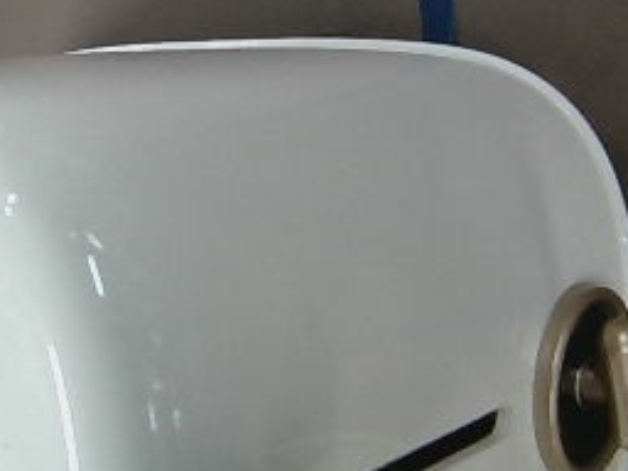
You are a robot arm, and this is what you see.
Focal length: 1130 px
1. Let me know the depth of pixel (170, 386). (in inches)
6 inches
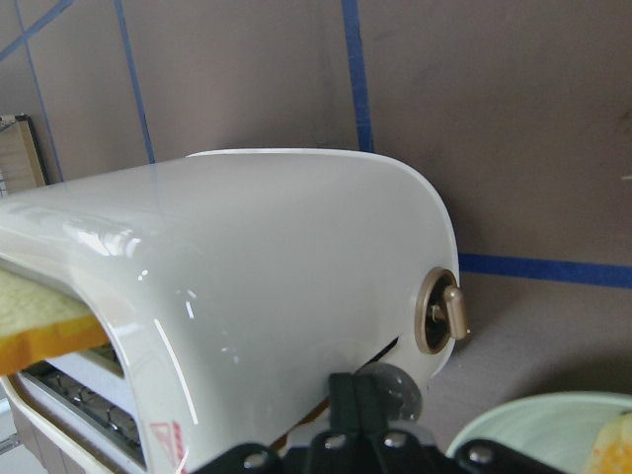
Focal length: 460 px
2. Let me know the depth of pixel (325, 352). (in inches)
6 inches
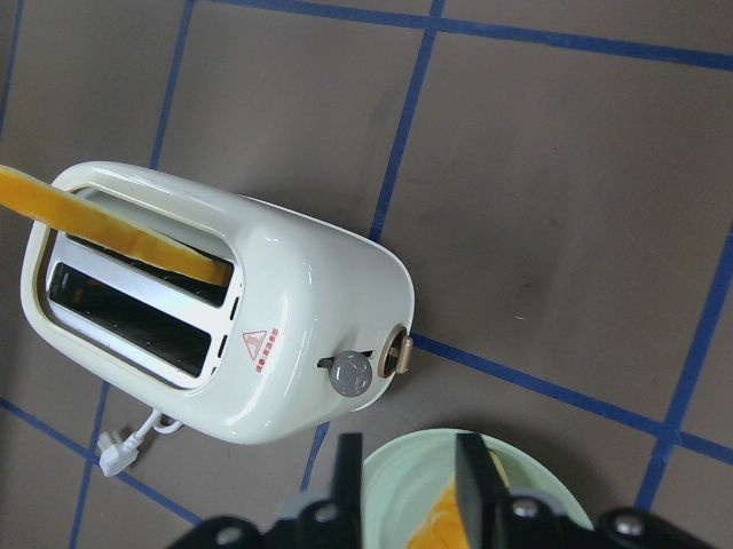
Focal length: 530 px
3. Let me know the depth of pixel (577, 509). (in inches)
14 inches
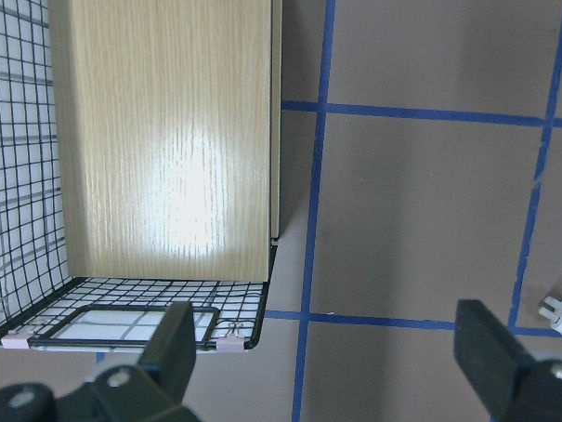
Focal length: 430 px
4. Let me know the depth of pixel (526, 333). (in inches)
19 inches
